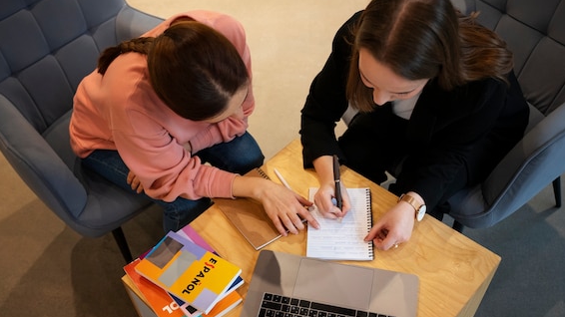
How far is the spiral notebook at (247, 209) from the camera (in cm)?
124.5
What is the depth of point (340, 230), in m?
1.18
